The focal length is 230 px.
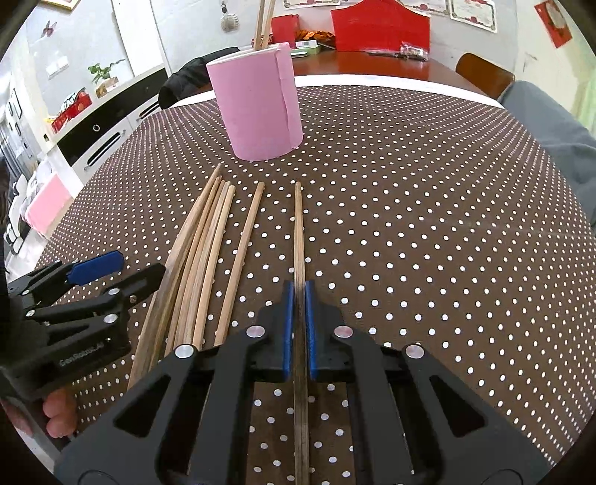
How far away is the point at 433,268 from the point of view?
127 mm

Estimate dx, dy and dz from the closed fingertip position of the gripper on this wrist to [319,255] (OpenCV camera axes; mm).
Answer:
(12, -20, 17)

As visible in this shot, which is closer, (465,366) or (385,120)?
(465,366)

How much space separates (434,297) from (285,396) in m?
0.100

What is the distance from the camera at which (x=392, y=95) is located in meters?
0.313

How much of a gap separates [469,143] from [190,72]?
2.935ft

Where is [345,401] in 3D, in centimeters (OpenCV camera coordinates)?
(2.3, 8.4, 8.8)

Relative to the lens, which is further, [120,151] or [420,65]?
[420,65]

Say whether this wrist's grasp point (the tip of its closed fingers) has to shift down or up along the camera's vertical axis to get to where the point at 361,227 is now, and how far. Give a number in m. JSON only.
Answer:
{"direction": "up", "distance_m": 0.038}

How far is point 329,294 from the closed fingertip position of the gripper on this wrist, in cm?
1.6

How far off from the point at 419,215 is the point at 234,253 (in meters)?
0.138

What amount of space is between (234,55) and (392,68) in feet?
1.630

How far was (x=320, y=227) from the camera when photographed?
0.525ft

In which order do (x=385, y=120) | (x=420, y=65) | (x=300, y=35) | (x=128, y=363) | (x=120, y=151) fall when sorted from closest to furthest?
1. (x=128, y=363)
2. (x=385, y=120)
3. (x=120, y=151)
4. (x=420, y=65)
5. (x=300, y=35)

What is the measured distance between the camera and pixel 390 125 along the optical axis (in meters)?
0.239

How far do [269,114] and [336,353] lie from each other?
0.192 metres

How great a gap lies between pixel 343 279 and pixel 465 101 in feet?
1.413

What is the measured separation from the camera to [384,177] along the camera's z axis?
18.5 cm

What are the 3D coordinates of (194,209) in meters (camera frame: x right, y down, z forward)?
(-0.090, -0.017, 0.182)

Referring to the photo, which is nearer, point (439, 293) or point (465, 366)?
point (465, 366)

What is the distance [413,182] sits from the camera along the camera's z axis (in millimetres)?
175

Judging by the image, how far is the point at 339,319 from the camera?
89 millimetres

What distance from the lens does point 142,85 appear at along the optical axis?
0.914 metres

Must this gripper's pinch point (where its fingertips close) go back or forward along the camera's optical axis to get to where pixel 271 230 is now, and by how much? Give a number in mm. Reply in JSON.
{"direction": "forward", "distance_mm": 36}

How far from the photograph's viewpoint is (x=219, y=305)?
13.2cm

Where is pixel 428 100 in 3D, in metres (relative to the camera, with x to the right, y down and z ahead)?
(0.214, -0.213, 0.292)

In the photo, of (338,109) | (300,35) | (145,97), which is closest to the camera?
(338,109)
